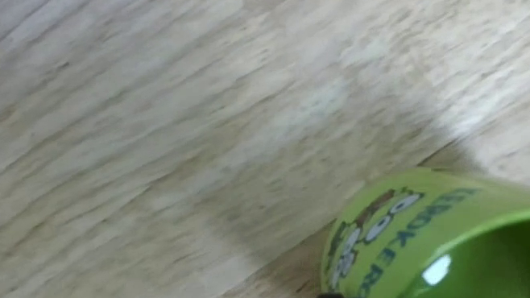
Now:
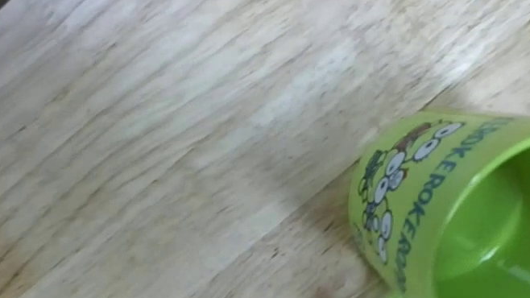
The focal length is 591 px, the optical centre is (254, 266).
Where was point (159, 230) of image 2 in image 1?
[108, 275]
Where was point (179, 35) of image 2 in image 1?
[141, 58]
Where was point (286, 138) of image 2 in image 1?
[259, 184]
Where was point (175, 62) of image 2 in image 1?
[135, 89]
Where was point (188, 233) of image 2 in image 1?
[140, 281]
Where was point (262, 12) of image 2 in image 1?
[239, 40]
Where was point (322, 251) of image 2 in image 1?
out of view
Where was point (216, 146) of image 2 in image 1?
[177, 187]
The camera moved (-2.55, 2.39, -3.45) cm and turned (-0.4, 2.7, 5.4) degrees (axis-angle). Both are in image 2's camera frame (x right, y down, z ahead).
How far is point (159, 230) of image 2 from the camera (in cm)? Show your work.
In image 1: (108, 275)
Lens distortion: small
With the camera's turn undone = (108, 275) rotated by (0.4, -2.7, -5.4) degrees = (79, 286)
Parallax in x = 79 − 159 = -80 px
Pixels from centre = 79 − 254 = -175 px
Depth = (focal length × move right − pixels from centre × move ahead) / parallax = (591 × (-2.55) − (-175) × (-3.45)) / (-80) = (-1507.05 − 603.75) / (-80) = -2110.8 / (-80) = 26.4 cm
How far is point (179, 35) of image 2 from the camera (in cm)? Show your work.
In image 1: (141, 58)
Lens distortion: small
With the camera's turn undone = (141, 58) rotated by (0.4, -2.7, -5.4) degrees = (92, 64)
Parallax in x = 92 − 179 = -87 px
Pixels from centre = 92 − 254 = -162 px
Depth = (focal length × move right − pixels from centre × move ahead) / parallax = (591 × (-2.55) − (-162) × (-3.45)) / (-87) = (-1507.05 − 558.9) / (-87) = -2065.95 / (-87) = 23.7 cm
